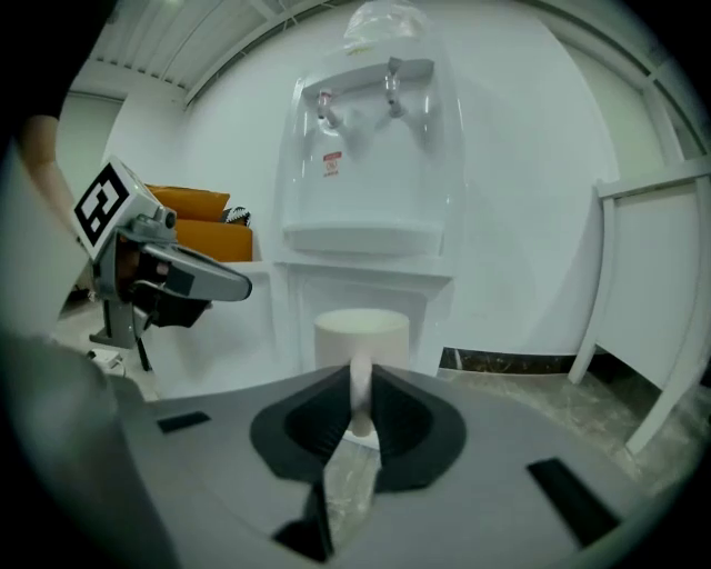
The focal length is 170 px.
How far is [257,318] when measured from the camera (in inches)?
11.59

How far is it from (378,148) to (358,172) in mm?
49

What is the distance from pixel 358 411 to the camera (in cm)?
10.1

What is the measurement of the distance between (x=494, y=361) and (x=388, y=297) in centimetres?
60.1

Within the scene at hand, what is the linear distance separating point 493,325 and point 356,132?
0.677 m

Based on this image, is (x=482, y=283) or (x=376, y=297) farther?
(x=482, y=283)

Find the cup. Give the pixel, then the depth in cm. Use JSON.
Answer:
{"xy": [362, 331], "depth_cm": 11.6}

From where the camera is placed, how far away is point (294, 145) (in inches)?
9.52

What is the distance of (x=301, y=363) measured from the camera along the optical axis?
13.82 inches

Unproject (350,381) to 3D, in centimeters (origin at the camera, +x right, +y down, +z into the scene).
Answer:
(-0.6, 6.4, 10.0)

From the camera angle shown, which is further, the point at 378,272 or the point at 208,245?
the point at 208,245

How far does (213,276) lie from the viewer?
0.408 feet

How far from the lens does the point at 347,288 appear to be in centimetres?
28.7

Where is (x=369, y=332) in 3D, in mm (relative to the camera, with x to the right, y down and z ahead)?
(7, 35, 115)

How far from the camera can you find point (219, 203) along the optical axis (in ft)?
1.993

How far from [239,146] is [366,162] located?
3.707ft

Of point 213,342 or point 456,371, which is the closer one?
point 213,342

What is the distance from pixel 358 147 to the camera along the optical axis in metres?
0.223
